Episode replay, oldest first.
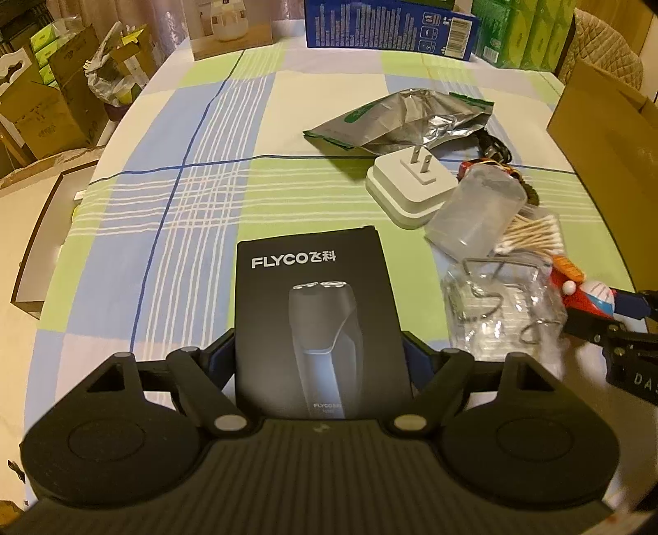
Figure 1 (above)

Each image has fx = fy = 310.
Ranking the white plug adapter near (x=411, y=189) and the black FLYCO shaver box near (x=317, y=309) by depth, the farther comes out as the white plug adapter.
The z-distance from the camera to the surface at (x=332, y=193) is 9.9 inches.
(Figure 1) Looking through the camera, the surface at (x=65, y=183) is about 21.0 inches away.
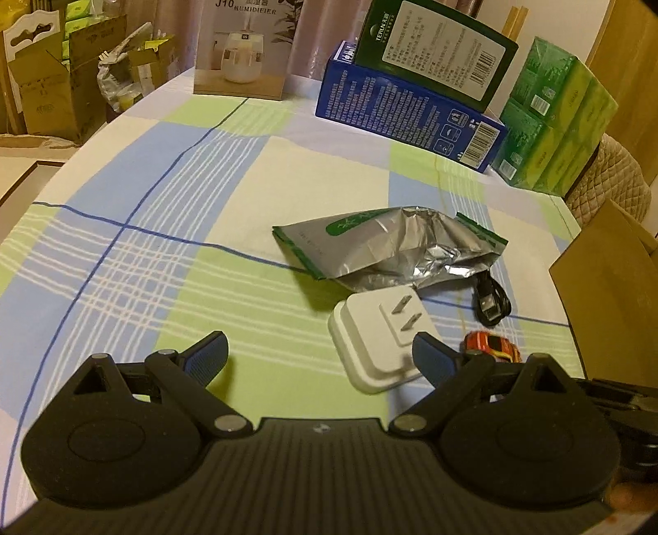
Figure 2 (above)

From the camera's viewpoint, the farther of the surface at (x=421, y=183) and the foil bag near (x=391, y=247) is the surface at (x=421, y=183).
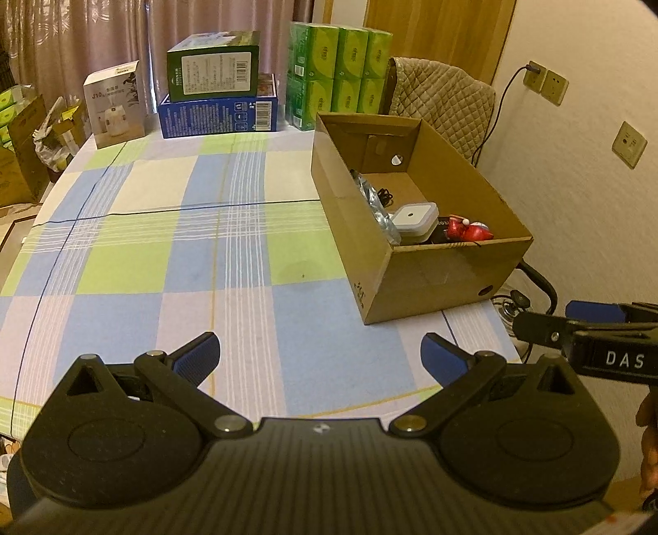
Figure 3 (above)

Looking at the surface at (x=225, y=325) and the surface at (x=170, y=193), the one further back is the surface at (x=170, y=193).
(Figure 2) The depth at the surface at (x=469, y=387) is 2.9 inches.
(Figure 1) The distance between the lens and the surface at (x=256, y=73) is 14.1 inches.
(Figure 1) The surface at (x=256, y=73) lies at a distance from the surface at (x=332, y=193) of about 9.8 inches.
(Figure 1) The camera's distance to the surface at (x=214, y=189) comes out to 10.0 inches.
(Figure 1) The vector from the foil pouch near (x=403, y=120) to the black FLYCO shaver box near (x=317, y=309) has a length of 7.9 inches.
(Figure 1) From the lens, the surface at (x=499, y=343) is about 7.0 inches away.
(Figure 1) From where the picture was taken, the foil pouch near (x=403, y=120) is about 9.9 inches away.
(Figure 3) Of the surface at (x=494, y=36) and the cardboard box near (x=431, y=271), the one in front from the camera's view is the cardboard box near (x=431, y=271).
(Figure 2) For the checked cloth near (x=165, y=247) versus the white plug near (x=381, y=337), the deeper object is the checked cloth.
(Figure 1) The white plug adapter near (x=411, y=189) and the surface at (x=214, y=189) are 6.5 inches apart.
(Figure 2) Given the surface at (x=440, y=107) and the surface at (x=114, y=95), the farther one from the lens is the surface at (x=114, y=95).
